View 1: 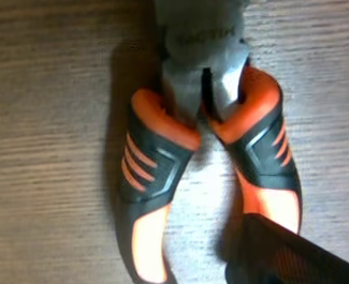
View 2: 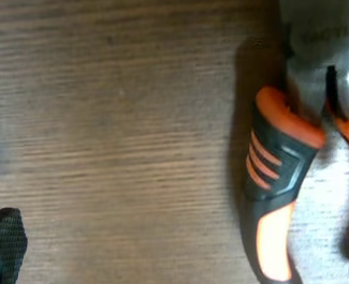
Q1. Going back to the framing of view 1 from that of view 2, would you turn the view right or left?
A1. Right

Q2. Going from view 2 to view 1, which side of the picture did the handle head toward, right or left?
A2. Left

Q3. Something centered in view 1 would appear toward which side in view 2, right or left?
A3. Right

